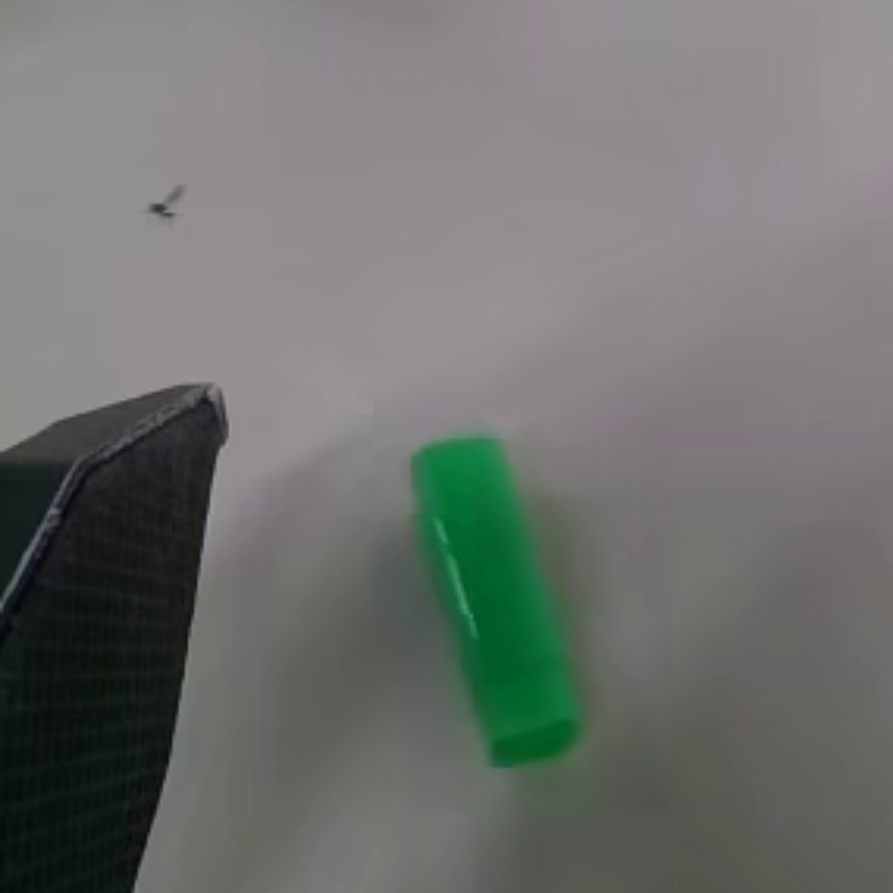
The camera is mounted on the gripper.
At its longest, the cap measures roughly 0.03m.
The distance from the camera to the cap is 0.12m.
